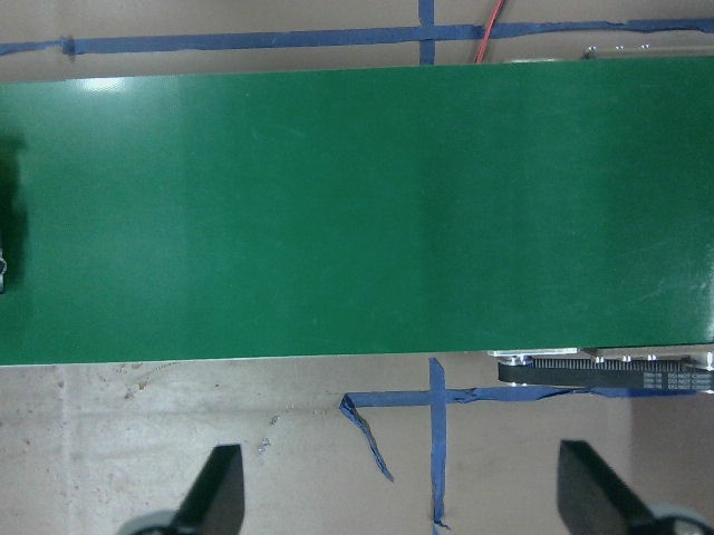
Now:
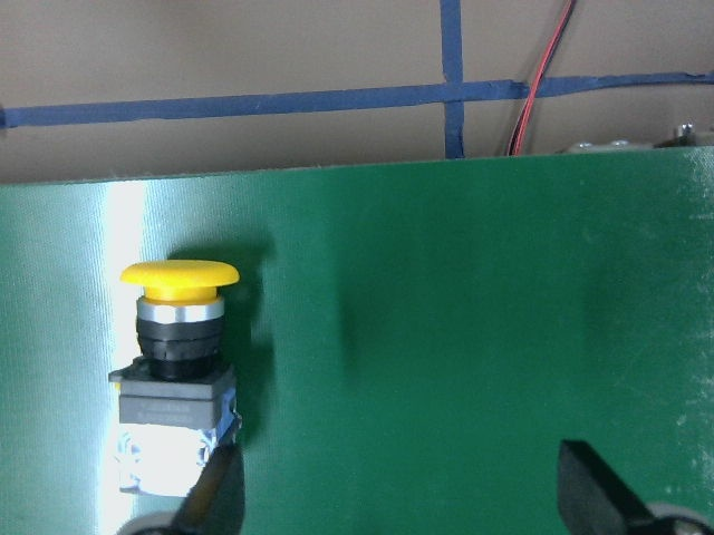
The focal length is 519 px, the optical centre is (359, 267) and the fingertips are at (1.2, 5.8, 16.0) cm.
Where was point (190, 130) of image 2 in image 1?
[221, 58]
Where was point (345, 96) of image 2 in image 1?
[342, 34]
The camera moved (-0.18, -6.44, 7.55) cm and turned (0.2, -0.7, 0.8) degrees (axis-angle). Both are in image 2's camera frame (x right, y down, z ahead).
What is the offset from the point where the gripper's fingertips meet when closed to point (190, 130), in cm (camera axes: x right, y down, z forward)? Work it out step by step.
Match in image 1: (221, 58)
Lens distortion: small
With the camera's turn undone = (221, 58) rotated by (-0.2, 0.7, -0.8) degrees = (225, 63)
Shift in y = 63 - 130 = -67 px
Pixels from centre = 63 - 267 = -204 px
Depth = (focal length * move down - pixels from centre * move ahead) / shift = (519 * (-6.44) - (-204) * 7.55) / (-67) = (-3342.36 - (-1540.2)) / (-67) = -1802.16 / (-67) = 26.9 cm
Right of the camera = (x - centre x) * depth / focal length = (190 - 359) * 26.9 / 519 = -8.8 cm
Down from the camera = (y - centre y) * depth / focal length = (130 - 267) * 26.9 / 519 = -7.1 cm
From the fingertips = (right, down, depth) - fingertips = (-8.8, -7.1, 26.9) - (1.2, 5.8, 16.0) = (-10.0, -12.9, 10.9) cm
Between the fingers? no
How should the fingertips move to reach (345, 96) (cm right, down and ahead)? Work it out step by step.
Match in image 1: (342, 34)
Lens distortion: small
With the camera's turn undone = (342, 34) rotated by (-0.2, 0.7, -0.8) degrees = (345, 36)
Shift in y = 36 - 96 = -60 px
Pixels from centre = 36 - 267 = -231 px
Depth = (focal length * move down - pixels from centre * move ahead) / shift = (519 * (-6.44) - (-231) * 7.55) / (-60) = (-3342.36 - (-1744.05)) / (-60) = -1598.31 / (-60) = 26.6 cm
Right of the camera = (x - centre x) * depth / focal length = (345 - 359) * 26.6 / 519 = -0.7 cm
Down from the camera = (y - centre y) * depth / focal length = (96 - 267) * 26.6 / 519 = -8.8 cm
From the fingertips = (right, down, depth) - fingertips = (-0.7, -8.8, 26.6) - (1.2, 5.8, 16.0) = (-1.9, -14.6, 10.6) cm
Between the fingers? no
